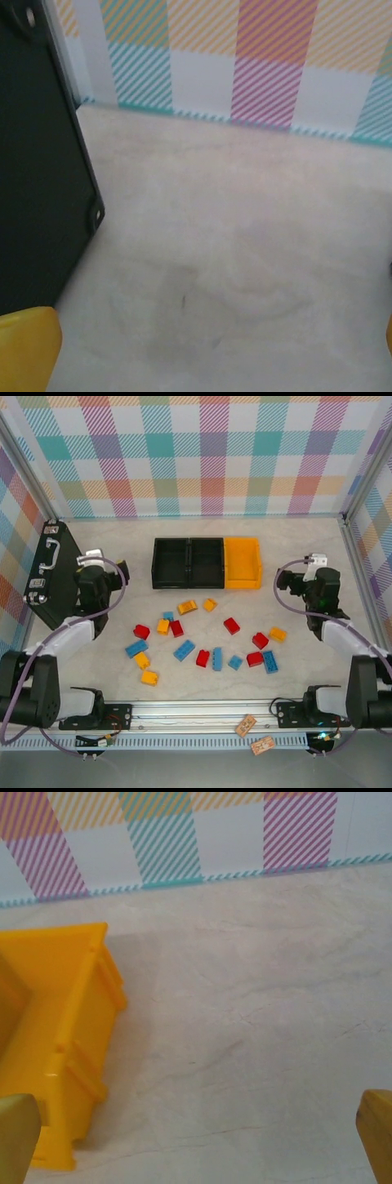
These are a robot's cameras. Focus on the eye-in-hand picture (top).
1. How far ahead of the fingertips is the black briefcase at (8, 166), measured along the gripper's pointing direction? (Unit: millimetres) Format: JSON
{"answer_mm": 99}
2. lateral offset of the black briefcase at (8, 166) from the gripper fingers? (Unit: millimetres) Format: JSON Count right as positive.
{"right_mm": -116}
